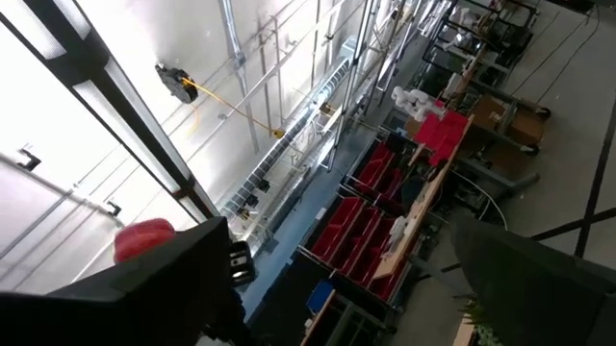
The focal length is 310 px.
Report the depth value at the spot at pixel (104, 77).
Close to 1209 mm.
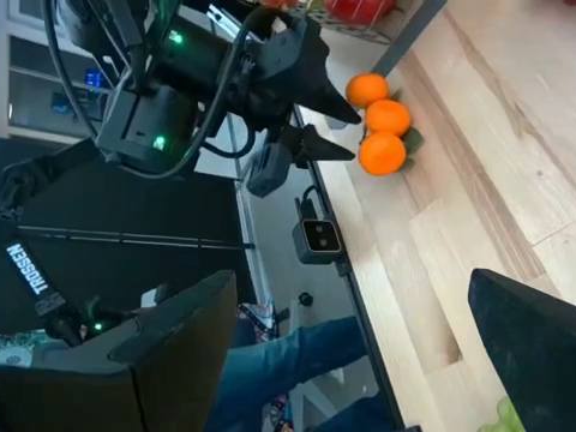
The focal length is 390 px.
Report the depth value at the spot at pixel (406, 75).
Close to 390 mm.
